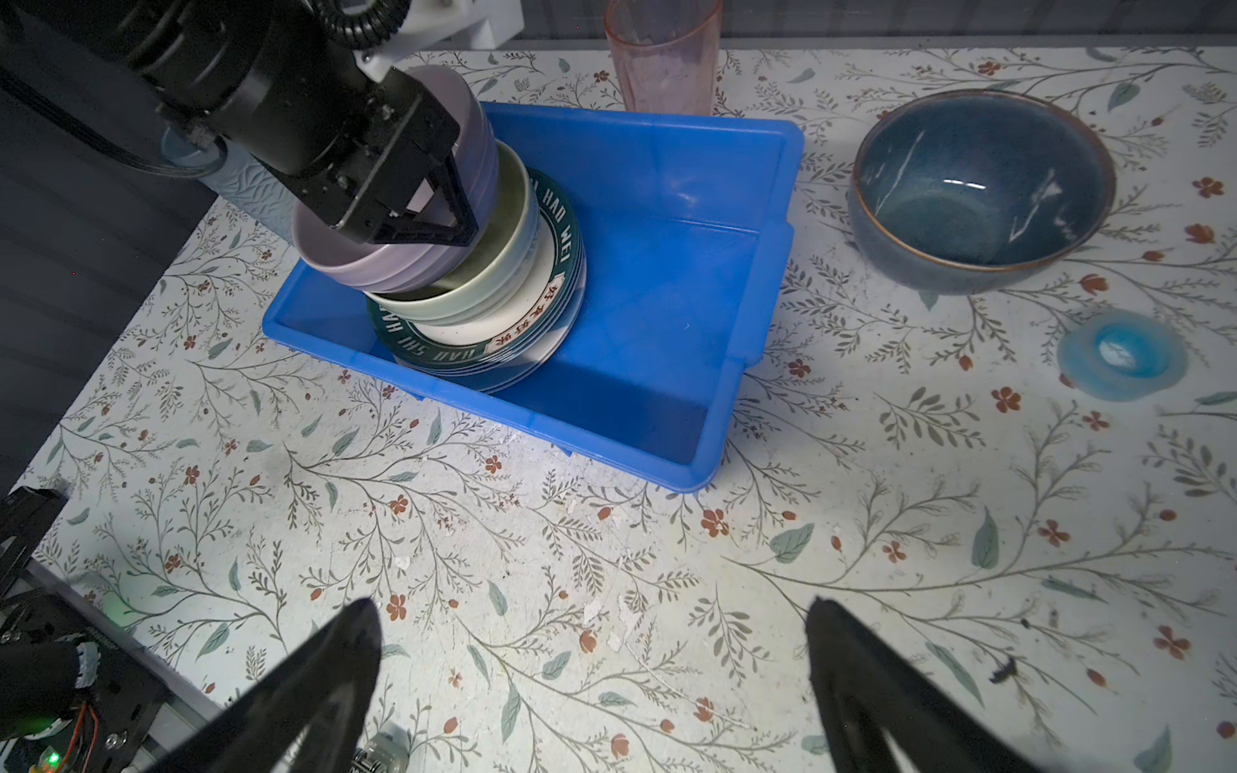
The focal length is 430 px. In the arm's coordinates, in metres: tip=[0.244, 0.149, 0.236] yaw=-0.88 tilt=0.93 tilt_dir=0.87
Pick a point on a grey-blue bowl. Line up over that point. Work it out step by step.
Grey-blue bowl: at (986, 178)
Spot straight below the gripper: (668, 603)
Offset right in the image: about 0.258 m
Offset up in the image: about 0.267 m
Image right, in the arm's axes = (cos(yaw), sin(yaw)) = (cos(-0.88), sin(-0.88)) = (0.637, -0.771)
Image up, in the arm's axes = (-sin(yaw), cos(yaw)) = (0.771, 0.637)
Move = offset right * image right + offset up * image up = 0.258 * (0.637, -0.771) + 0.267 * (0.771, 0.637) = (0.370, -0.029) m
New position = tip + move = (0.244, 0.149) + (0.370, -0.029) = (0.614, 0.120) m
Distance to move = sqrt(0.370^2 + (-0.029)^2) = 0.371 m
Lined up already (within 0.02 m)? 0.371 >= 0.02, so no
